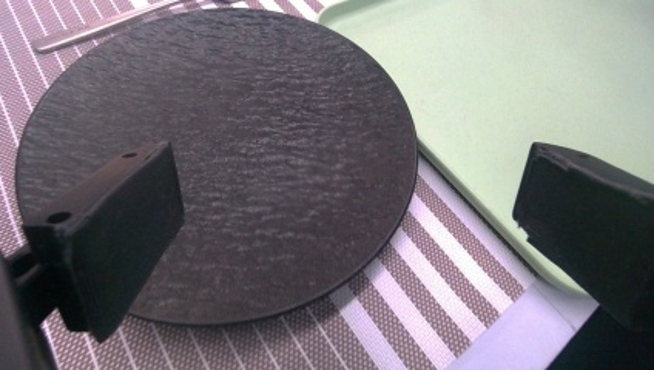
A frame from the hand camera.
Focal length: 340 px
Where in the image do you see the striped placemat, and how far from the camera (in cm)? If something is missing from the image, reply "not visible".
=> (x=432, y=293), 17.0 cm
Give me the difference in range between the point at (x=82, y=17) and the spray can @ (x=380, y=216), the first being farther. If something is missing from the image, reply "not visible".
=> not visible
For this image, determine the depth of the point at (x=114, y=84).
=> 19.6 cm.
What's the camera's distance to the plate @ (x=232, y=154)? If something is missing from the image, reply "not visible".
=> 18.7 cm.
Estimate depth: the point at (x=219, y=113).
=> 20.0 cm.
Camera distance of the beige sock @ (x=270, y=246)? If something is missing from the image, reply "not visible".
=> not visible
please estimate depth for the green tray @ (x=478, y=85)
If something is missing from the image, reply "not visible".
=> 25.0 cm.
